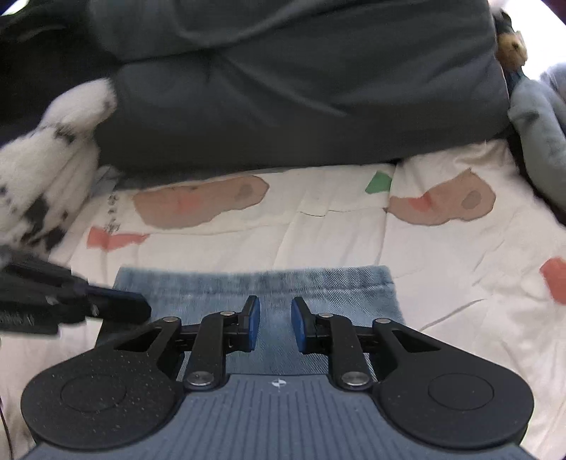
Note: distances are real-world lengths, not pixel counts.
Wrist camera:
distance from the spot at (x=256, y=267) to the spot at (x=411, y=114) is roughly 28 cm
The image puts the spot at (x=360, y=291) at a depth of 15 cm.
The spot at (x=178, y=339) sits 8 cm from the camera.
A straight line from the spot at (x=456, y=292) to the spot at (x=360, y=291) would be 14 cm long.
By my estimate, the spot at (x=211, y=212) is 33 cm from the camera.
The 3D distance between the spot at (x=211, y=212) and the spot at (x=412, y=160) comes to 29 cm.
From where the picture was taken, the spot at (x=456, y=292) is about 21 cm away.
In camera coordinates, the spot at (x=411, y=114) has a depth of 30 cm.
